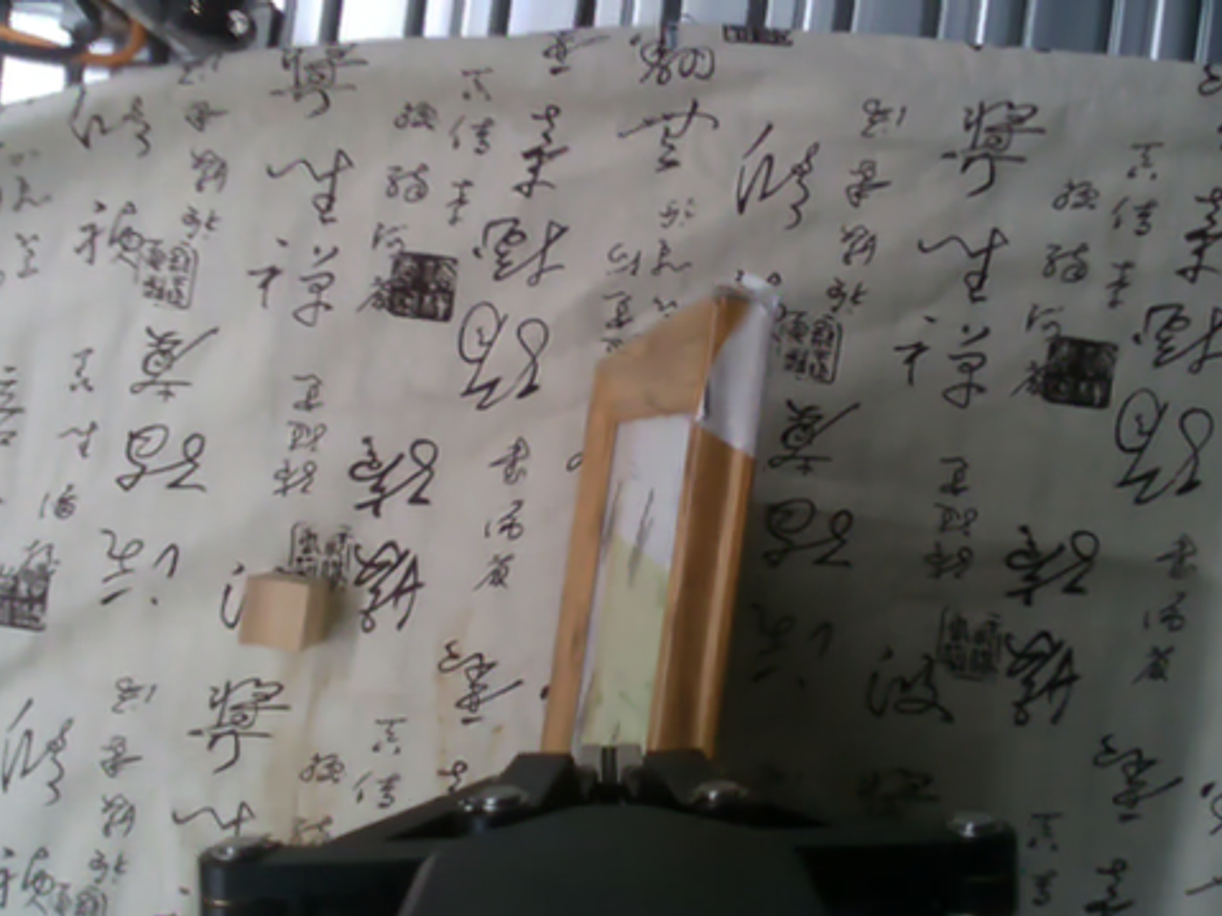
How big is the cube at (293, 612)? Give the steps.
Physical size ≈ 3.7 cm
Endpoints: (245, 606), (329, 617)
Apparent size = √((329 − 245)² + (617 − 606)²) = 85 px
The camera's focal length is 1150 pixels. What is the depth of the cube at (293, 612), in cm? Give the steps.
Depth = focal length × physical size / apparent size = 1150 × 3.7 / 85 = 50.1 cm
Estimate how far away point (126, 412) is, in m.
0.548
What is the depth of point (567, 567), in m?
0.536
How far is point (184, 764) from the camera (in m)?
0.540
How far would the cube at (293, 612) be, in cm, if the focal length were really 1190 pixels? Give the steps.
Depth = focal length × physical size / apparent size = 1190 × 3.7 / 85 = 51.8 cm
